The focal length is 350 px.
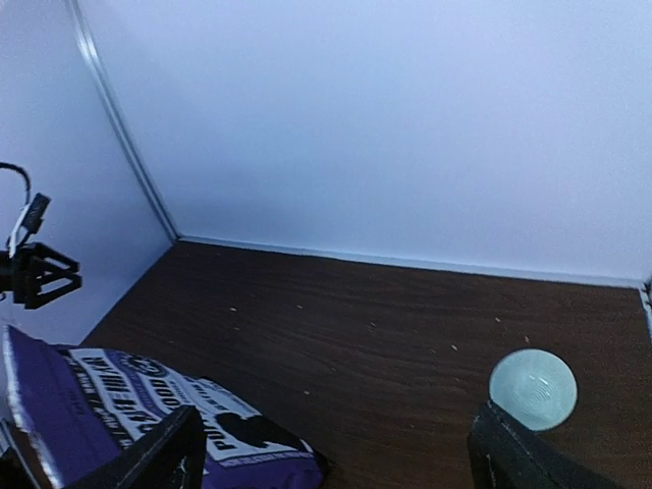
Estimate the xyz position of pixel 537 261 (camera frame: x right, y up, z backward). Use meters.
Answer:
(0.363, -0.034, -0.535)

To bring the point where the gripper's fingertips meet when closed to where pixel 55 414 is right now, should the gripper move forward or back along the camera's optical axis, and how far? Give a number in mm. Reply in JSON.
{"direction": "forward", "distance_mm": 98}

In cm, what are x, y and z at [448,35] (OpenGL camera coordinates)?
(16.1, 28.3, -39.7)

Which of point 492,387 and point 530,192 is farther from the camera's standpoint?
point 530,192

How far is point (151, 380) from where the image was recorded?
1.104ft

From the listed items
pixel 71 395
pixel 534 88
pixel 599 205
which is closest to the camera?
pixel 71 395

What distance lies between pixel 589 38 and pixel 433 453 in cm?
56.9

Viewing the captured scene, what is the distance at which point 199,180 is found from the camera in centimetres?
79.9

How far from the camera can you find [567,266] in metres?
0.511

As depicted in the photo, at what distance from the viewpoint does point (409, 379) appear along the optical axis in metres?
0.457

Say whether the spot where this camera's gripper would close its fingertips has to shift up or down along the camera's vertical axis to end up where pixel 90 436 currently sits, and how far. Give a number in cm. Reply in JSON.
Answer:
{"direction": "down", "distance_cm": 9.7}

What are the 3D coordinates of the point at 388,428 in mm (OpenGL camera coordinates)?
(75, -244, -404)

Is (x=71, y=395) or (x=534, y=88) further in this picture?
(x=534, y=88)

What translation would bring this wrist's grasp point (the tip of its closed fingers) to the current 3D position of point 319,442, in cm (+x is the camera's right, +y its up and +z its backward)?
(-1.7, -21.3, -31.6)

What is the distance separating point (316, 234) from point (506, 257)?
1.274 ft

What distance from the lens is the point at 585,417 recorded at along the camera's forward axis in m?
0.326

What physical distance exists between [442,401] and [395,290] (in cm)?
23.4

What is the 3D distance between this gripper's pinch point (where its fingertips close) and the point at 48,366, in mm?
312

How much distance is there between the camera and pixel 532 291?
1.710ft

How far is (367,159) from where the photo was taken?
57.5 centimetres

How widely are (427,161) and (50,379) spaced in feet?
1.866

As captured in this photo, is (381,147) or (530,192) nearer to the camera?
(530,192)

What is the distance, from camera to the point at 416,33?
1.360ft

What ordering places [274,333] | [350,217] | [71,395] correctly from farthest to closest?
[350,217], [274,333], [71,395]

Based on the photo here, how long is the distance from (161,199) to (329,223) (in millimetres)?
532

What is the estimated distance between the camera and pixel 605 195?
41.4 centimetres

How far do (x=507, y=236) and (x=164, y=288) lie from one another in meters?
0.758
